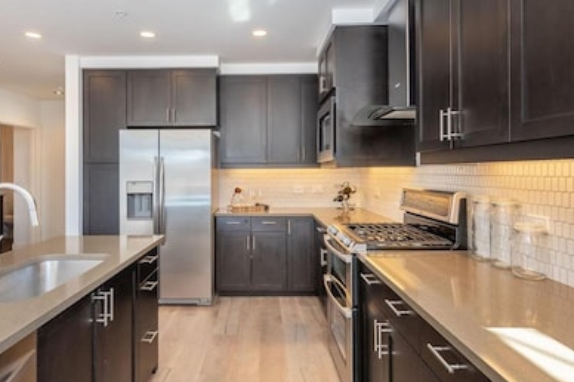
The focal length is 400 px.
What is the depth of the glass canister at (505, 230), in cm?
178.9
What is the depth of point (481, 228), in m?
1.99
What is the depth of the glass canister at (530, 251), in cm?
165.6
